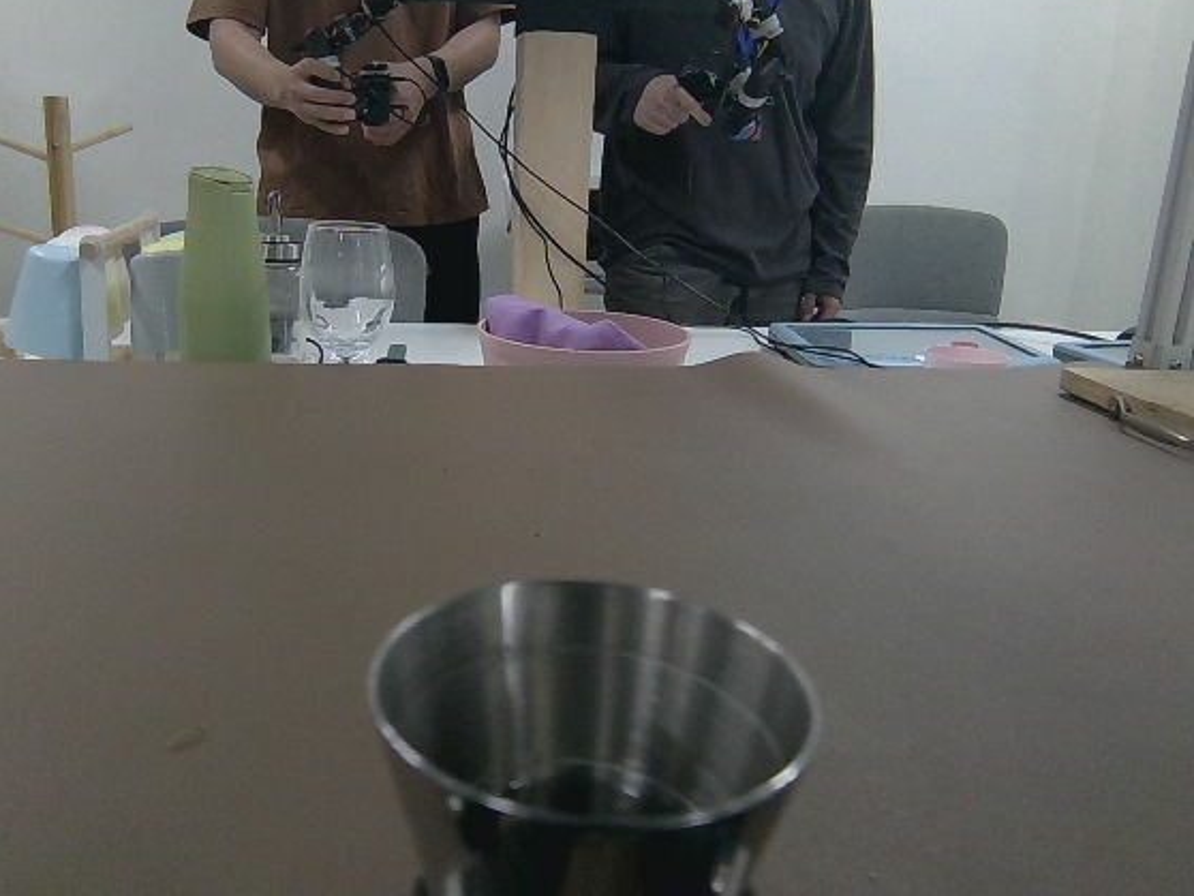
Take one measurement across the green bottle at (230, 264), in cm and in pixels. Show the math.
True size ≈ 5.8 cm
Edges: (182, 264), (262, 264)
Apparent size = 262 - 182 = 80 px
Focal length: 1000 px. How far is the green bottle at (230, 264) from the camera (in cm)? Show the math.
Depth = focal length · true size / apparent size = 1000 · 5.8 / 80 = 72.5 cm
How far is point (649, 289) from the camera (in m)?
1.71
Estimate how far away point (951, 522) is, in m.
0.47
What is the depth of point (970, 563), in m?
0.42
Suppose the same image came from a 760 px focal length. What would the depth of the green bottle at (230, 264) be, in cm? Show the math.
Depth = focal length · true size / apparent size = 760 · 5.8 / 80 = 55.1 cm
